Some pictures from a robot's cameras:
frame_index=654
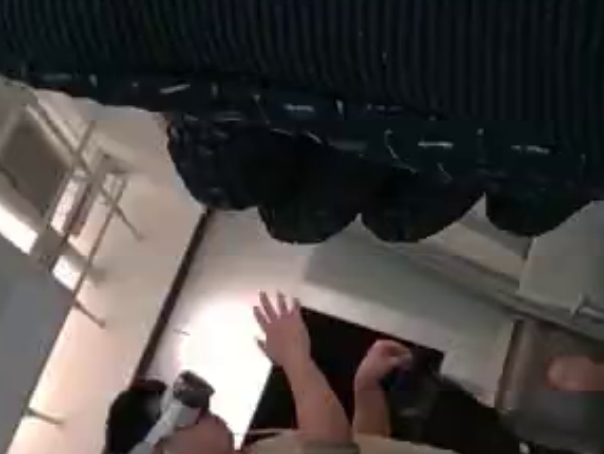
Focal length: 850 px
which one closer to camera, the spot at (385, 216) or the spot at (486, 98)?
spot at (486, 98)
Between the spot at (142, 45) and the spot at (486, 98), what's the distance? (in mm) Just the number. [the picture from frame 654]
35
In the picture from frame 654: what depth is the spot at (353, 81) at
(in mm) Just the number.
80
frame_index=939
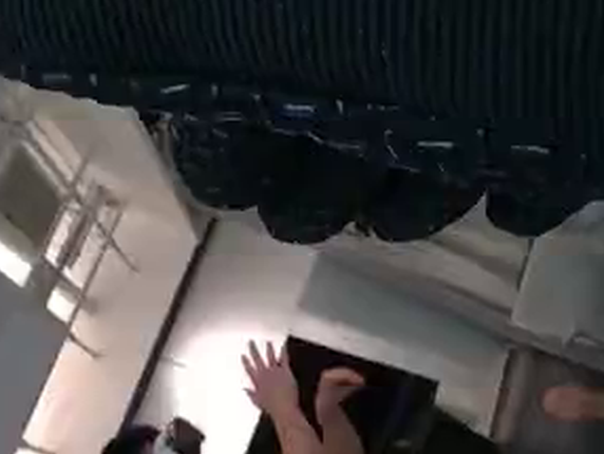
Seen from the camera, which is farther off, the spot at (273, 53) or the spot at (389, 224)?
spot at (389, 224)
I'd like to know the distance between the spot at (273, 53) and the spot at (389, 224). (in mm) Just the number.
62
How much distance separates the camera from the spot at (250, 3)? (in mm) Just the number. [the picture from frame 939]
89
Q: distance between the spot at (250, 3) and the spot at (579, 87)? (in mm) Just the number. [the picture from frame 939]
34
